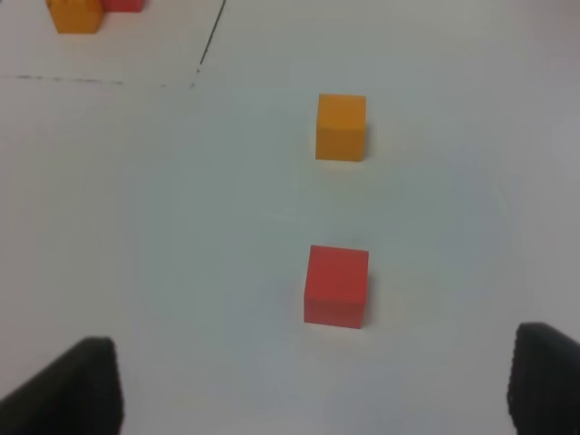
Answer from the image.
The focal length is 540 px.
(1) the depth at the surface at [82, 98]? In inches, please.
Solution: Around 19.0in.
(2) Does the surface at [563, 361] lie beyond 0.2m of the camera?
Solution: No.
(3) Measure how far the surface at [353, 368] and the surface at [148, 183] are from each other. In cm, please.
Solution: Around 21.1cm.
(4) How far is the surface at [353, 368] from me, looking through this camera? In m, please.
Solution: Around 0.336m.
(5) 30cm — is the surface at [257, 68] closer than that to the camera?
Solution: No.
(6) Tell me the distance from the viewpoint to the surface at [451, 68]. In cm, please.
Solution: Around 50.3cm.
